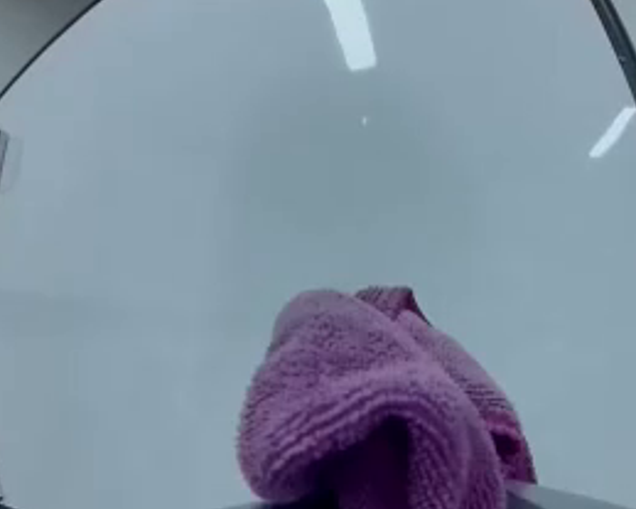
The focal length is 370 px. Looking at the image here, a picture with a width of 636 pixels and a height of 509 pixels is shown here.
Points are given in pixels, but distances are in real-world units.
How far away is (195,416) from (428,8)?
1.532 feet

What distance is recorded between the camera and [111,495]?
423 mm

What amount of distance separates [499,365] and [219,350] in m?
0.261

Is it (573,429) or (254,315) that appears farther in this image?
(254,315)

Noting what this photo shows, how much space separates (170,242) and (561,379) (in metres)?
0.403

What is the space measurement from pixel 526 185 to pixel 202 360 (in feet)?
1.121

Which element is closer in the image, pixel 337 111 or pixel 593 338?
pixel 593 338

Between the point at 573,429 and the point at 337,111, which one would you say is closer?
the point at 573,429

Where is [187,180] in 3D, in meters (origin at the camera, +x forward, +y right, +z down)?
(0.417, -0.143, -0.080)

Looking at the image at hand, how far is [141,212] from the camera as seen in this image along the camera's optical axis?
44.6 cm

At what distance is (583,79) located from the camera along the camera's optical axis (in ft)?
0.802

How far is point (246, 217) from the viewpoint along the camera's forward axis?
0.372 metres

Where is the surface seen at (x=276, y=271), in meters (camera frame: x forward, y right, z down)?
(0.347, -0.038, 0.015)

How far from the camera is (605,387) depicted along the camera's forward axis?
20.1cm

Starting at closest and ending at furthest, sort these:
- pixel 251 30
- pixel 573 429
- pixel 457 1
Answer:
pixel 573 429 < pixel 457 1 < pixel 251 30

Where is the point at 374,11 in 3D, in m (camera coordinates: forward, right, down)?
(0.349, 0.044, -0.250)

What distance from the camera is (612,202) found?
22.0cm

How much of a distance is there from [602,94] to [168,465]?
56.3cm

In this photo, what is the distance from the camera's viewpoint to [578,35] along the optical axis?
0.824 ft

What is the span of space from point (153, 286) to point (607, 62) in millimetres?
500

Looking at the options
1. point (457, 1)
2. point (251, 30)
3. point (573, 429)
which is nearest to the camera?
point (573, 429)

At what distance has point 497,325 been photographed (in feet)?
0.816

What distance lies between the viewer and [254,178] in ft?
1.232
